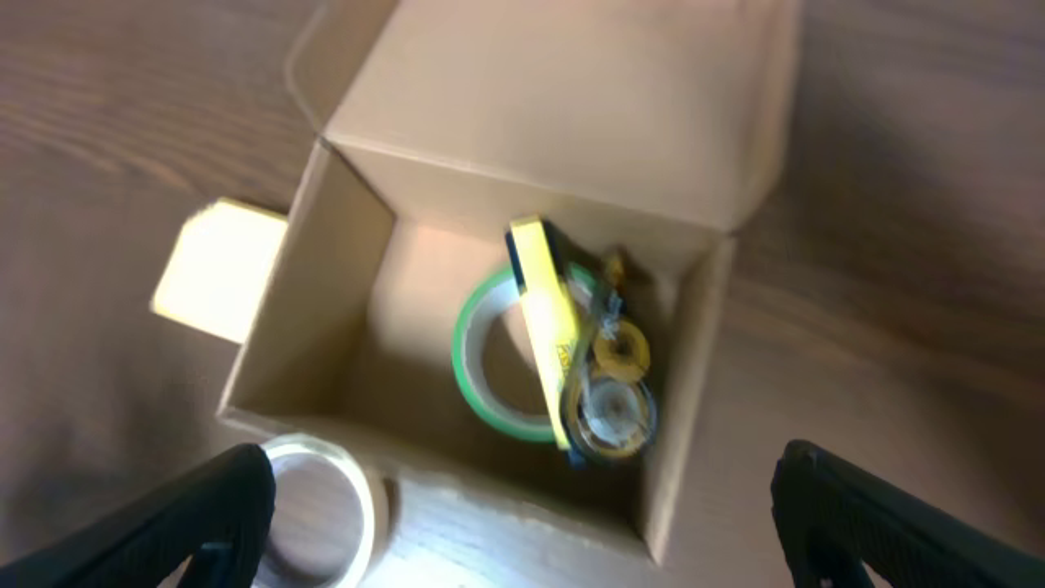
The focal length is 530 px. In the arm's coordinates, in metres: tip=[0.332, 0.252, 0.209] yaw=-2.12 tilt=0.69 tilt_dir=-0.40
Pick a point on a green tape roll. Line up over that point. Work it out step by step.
Green tape roll: at (495, 296)
Spot straight below the gripper: (557, 451)
Gap right in the picture ≈ -0.035 m
Gap up in the picture ≈ 0.080 m
Picture right, in the arm's axes = (cos(yaw), sin(yaw)) = (cos(-2.12), sin(-2.12)) = (-0.522, -0.853)
Picture up, in the arm's axes = (-sin(yaw), cos(yaw)) = (0.853, -0.522)
Move = gap right · picture right + gap up · picture up = -0.035 · (-0.522, -0.853) + 0.080 · (0.853, -0.522) = (0.087, -0.012) m
New position = tip + move = (0.332, 0.252) + (0.087, -0.012) = (0.419, 0.240) m
Length of the move = √(0.087² + (-0.012)²) = 0.088 m
Already lined up (within 0.02 m)? 0.088 ≥ 0.02, so no
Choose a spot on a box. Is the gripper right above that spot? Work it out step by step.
Box: at (585, 113)
Spot straight below the gripper: (557, 451)
Gap right in the picture ≈ 0.015 m
Gap up in the picture ≈ 0.148 m
Picture right, in the arm's axes = (cos(yaw), sin(yaw)) = (cos(-2.12), sin(-2.12)) = (-0.522, -0.853)
Picture up, in the arm's axes = (-sin(yaw), cos(yaw)) = (0.853, -0.522)
Move = gap right · picture right + gap up · picture up = 0.015 · (-0.522, -0.853) + 0.148 · (0.853, -0.522) = (0.118, -0.090) m
New position = tip + move = (0.332, 0.252) + (0.118, -0.090) = (0.450, 0.162) m
Length of the move = √(0.118² + (-0.090)²) = 0.148 m
Lined up (within 0.02 m)? 0.148 ≥ 0.02, so no
